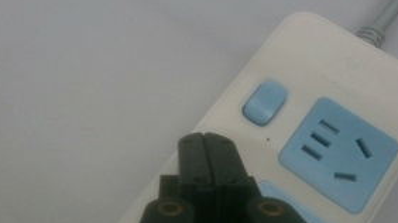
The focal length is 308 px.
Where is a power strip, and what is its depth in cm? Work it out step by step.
Pixel: (345, 75)
Edges: (252, 59), (396, 177)
Span in the image = √((396 − 252)² + (177 − 59)²) = 186 px
Real span ≈ 7.0 cm
Depth = focal length × real span ÷ span in the image = 308 × 7.0 ÷ 186 = 11.6 cm
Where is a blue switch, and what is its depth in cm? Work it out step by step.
Pixel: (264, 103)
Edges: (252, 93), (277, 112)
Span in the image = √((277 − 252)² + (112 − 93)²) = 31 px
Real span ≈ 1.2 cm
Depth = focal length × real span ÷ span in the image = 308 × 1.2 ÷ 31 = 11.9 cm
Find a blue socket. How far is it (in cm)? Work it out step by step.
Pixel: (338, 154)
Edges: (299, 126), (378, 180)
Span in the image = √((378 − 299)² + (180 − 126)²) = 96 px
Real span ≈ 3.4 cm
Depth = focal length × real span ÷ span in the image = 308 × 3.4 ÷ 96 = 10.9 cm
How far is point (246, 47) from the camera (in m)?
0.163
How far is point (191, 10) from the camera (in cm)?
17.1
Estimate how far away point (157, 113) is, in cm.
15.4
